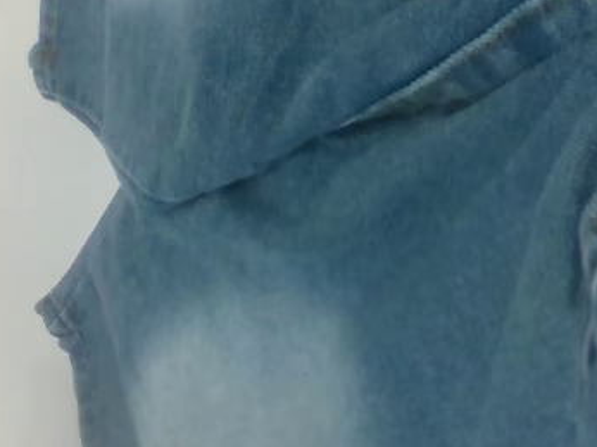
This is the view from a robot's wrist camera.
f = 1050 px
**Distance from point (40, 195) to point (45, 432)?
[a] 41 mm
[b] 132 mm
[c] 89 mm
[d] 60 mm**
b

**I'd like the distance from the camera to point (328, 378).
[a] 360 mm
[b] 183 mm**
a

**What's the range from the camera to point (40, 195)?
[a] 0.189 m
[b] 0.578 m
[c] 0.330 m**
b

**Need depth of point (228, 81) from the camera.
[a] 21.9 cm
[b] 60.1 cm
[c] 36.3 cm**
c

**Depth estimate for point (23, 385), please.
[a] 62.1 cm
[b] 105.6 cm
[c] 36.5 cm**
a

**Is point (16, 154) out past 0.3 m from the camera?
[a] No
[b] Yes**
b

